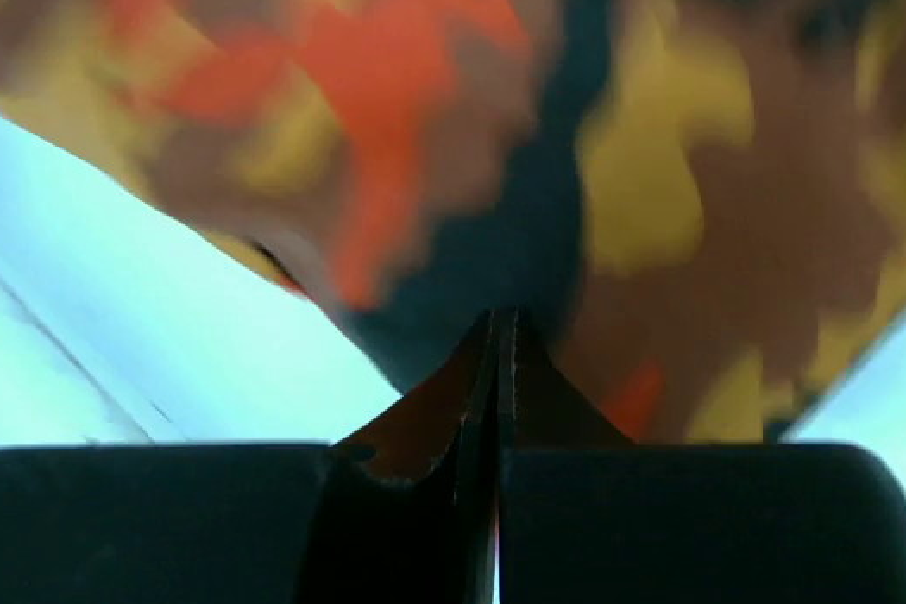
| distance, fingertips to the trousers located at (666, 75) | 0.067 m |
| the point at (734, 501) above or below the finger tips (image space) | below |
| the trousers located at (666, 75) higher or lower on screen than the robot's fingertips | higher |
